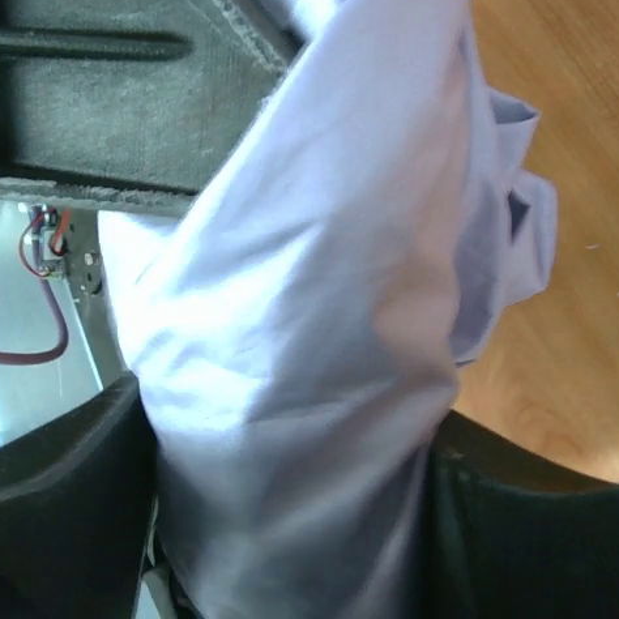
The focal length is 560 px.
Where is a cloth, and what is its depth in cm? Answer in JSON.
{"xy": [306, 332], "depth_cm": 7.6}
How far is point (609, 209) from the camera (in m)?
0.144
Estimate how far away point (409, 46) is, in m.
0.070
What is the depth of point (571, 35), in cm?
14.4
